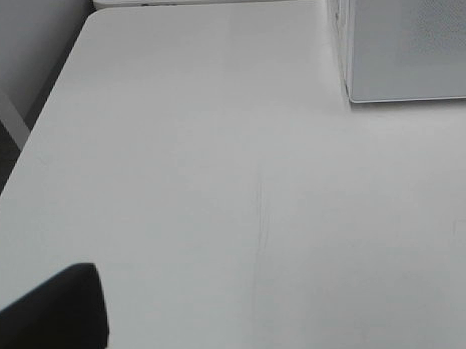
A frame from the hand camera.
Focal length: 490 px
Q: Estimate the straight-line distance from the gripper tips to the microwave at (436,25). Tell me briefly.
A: From the end effector fingertips to the microwave at (436,25) it is 0.403 m.
